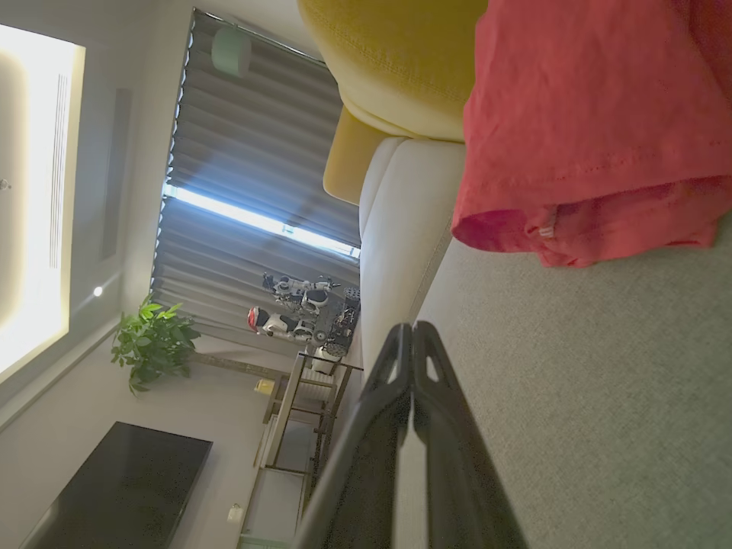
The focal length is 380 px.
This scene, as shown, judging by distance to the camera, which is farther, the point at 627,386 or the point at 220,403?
the point at 220,403

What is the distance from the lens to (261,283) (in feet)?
13.657

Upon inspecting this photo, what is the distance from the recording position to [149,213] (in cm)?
389.1

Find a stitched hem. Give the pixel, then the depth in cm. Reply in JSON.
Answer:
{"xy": [606, 164], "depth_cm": 14.0}

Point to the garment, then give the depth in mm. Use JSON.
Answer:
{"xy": [592, 138], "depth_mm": 144}

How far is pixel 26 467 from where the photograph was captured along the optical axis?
8.139ft

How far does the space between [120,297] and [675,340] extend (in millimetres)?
4863

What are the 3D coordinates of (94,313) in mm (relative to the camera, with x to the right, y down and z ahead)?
(-2608, 388, 3863)

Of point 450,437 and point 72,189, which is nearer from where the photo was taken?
point 450,437

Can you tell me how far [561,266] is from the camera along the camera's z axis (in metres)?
0.209

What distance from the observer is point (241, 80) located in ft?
11.704

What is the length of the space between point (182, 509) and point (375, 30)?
114.97 inches

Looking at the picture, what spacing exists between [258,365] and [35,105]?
98.62 inches

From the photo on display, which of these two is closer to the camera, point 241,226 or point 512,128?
point 512,128

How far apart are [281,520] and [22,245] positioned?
2.606 m

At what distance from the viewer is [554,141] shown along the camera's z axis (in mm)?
155

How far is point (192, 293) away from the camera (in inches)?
165.88

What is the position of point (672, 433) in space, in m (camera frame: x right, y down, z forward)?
(0.118, 0.061, 0.126)

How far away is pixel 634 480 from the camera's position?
13.4cm
